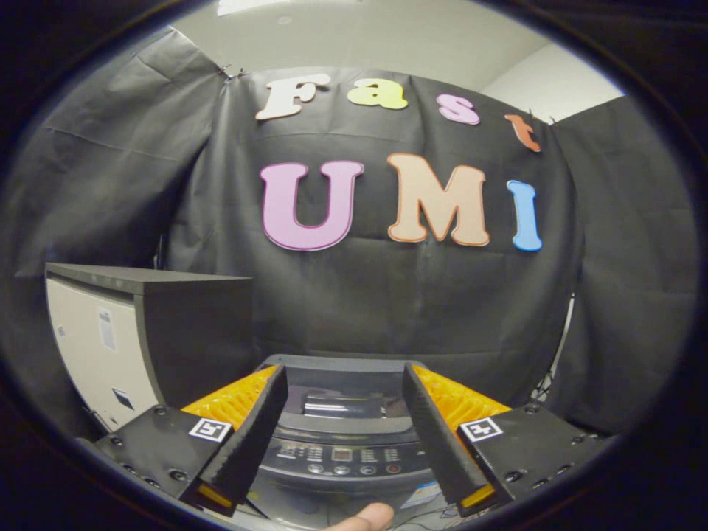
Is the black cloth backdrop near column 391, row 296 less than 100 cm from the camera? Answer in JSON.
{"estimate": true}
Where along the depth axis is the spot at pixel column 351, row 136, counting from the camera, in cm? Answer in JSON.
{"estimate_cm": 65.6}
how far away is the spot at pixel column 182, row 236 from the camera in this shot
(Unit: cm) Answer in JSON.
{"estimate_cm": 61.1}
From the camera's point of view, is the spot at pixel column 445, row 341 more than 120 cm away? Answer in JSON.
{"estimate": false}
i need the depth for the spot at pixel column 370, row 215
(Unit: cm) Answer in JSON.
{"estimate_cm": 65.6}
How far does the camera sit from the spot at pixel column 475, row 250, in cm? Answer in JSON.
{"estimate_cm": 67.5}
